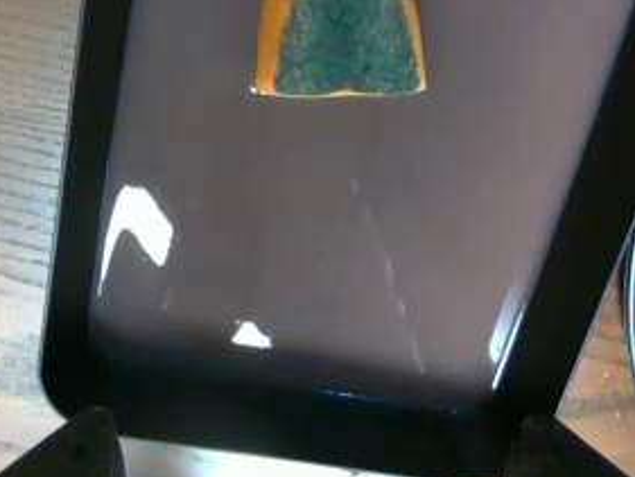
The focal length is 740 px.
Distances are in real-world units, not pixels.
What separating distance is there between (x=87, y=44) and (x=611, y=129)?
18.3cm

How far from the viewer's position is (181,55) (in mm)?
250

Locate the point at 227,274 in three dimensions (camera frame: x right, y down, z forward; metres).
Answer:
(-0.035, 0.014, 0.286)

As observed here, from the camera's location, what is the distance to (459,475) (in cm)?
29.0

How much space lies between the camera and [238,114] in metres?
0.260

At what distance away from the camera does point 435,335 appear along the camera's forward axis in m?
0.304

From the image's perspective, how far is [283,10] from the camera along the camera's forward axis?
0.224 meters

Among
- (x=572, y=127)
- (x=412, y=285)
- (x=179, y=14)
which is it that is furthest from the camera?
(x=412, y=285)

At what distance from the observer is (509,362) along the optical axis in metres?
0.309

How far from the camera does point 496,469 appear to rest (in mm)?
290

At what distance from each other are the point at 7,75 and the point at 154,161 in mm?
58

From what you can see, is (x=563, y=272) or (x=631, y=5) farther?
(x=563, y=272)

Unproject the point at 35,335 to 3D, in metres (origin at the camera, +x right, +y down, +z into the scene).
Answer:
(-0.113, 0.038, 0.295)

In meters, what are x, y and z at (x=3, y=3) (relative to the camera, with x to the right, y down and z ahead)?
(-0.106, -0.079, 0.242)

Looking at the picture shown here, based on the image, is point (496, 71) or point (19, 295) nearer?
point (496, 71)

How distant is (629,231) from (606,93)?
2.09 inches

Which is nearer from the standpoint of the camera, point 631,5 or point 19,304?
point 631,5

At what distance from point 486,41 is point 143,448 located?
0.218 meters

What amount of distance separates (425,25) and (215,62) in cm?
7.4

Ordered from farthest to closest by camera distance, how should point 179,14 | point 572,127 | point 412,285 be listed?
1. point 412,285
2. point 572,127
3. point 179,14

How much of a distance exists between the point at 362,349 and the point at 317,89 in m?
0.120

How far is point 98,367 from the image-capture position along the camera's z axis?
0.290 m

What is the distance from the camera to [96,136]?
247mm
